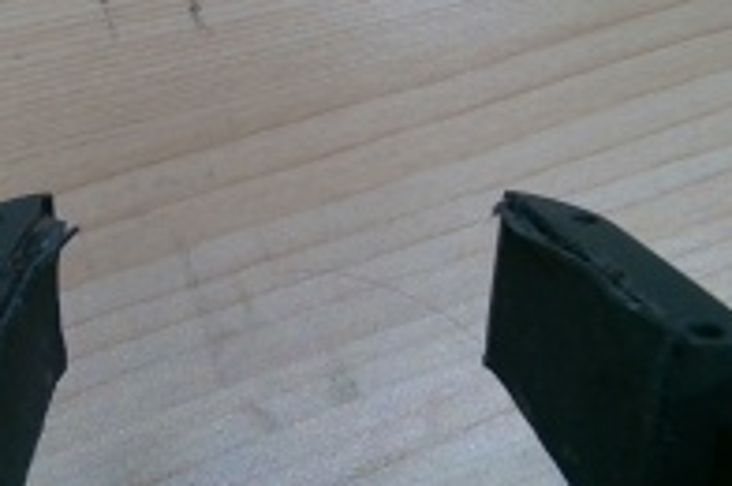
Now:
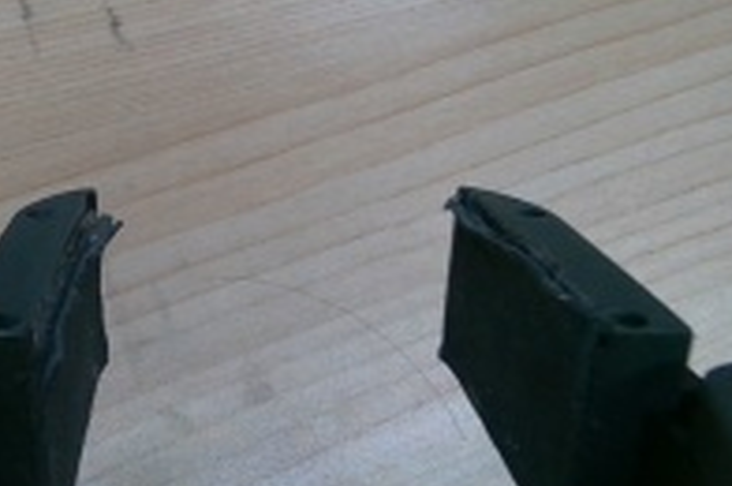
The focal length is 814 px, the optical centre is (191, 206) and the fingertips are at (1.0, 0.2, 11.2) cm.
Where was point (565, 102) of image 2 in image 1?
[669, 95]
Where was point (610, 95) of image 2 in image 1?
[718, 88]
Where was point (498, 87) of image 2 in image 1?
[596, 78]
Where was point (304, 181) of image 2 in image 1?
[392, 172]
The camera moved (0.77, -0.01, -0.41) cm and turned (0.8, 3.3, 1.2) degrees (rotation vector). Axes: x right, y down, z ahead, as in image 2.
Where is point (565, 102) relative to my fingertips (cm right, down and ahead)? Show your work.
Match in image 1: (669, 95)
Lens distortion: small
Without the rotation = (669, 95) rotated by (-0.8, -3.3, -1.2) degrees = (605, 101)
Parallax in x = 605 − 565 = 40 px
Pixels from centre = 605 − 191 = 414 px
Depth = (focal length × move right − pixels from centre × move ahead) / parallax = (814 × 0.77 − 414 × (-0.41)) / 40 = (626.78 − (-169.74)) / 40 = 796.52 / 40 = 19.9 cm
Right of the camera = (x − centre x) × depth / focal length = (565 − 191) × 19.9 / 814 = 9.1 cm
Down from the camera = (y − centre y) × depth / focal length = (102 − 206) × 19.9 / 814 = -2.5 cm
Offset = (right, down, depth) − fingertips = (9.1, -2.5, 19.9) − (1.0, 0.2, 11.2) = (8.1, -2.7, 8.7) cm
If I closed now, would that point be between the fingertips? no
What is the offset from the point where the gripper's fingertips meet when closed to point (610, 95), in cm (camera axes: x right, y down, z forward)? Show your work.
Match in image 1: (718, 88)
Lens distortion: small
Without the rotation = (718, 88) rotated by (-0.8, -3.3, -1.2) degrees = (651, 93)
Parallax in x = 651 − 610 = 41 px
Pixels from centre = 651 − 191 = 460 px
Depth = (focal length × move right − pixels from centre × move ahead) / parallax = (814 × 0.77 − 460 × (-0.41)) / 41 = (626.78 − (-188.6)) / 41 = 815.38 / 41 = 19.9 cm
Right of the camera = (x − centre x) × depth / focal length = (610 − 191) × 19.9 / 814 = 10.2 cm
Down from the camera = (y − centre y) × depth / focal length = (95 − 206) × 19.9 / 814 = -2.7 cm
Offset = (right, down, depth) − fingertips = (10.2, -2.7, 19.9) − (1.0, 0.2, 11.2) = (9.2, -2.9, 8.7) cm
If I closed now, would that point be between the fingertips? no
